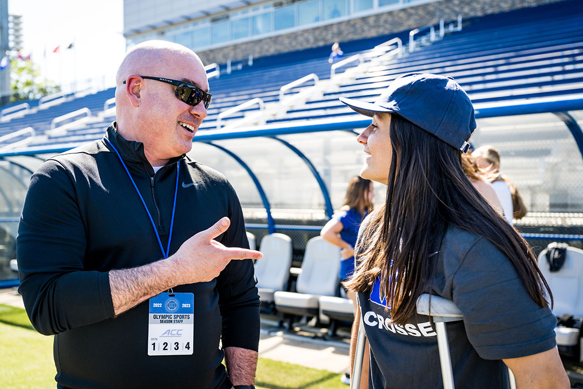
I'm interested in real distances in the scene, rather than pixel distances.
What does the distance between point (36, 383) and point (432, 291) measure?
179 inches

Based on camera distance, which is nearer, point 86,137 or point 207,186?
point 207,186

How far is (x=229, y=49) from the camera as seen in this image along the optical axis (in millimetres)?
22605

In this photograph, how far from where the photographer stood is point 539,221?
671 cm

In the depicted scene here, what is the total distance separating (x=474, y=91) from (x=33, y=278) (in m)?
9.13

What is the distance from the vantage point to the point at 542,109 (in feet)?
15.5

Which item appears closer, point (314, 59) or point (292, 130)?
point (292, 130)

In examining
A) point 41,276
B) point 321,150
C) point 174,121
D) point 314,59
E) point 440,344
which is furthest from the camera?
point 314,59

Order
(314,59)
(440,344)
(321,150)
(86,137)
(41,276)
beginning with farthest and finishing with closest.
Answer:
(314,59) → (86,137) → (321,150) → (41,276) → (440,344)

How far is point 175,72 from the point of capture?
200cm

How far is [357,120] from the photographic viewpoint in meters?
5.83

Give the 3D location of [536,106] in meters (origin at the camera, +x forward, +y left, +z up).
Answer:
(4.74, -2.24, 0.81)

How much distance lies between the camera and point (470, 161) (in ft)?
12.5

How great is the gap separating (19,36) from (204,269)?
2381 cm

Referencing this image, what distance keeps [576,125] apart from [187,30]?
22.2 m

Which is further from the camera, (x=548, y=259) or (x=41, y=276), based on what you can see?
(x=548, y=259)

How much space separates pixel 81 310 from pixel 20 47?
23.3m

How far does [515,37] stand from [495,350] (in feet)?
41.5

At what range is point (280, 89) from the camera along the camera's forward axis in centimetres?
1461

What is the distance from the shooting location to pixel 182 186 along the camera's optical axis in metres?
2.01

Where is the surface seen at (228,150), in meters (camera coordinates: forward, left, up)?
(7.97, 0.97, 0.67)

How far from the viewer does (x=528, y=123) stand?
627 centimetres

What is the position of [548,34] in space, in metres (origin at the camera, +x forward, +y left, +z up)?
(11.74, -5.83, 3.62)
